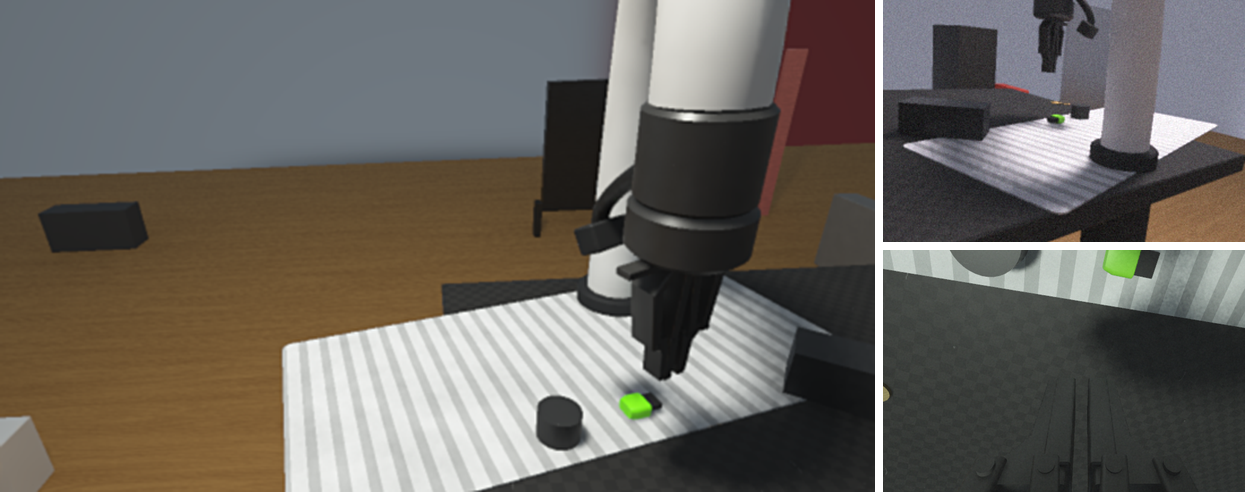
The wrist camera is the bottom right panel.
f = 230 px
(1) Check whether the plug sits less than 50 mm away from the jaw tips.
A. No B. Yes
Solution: A
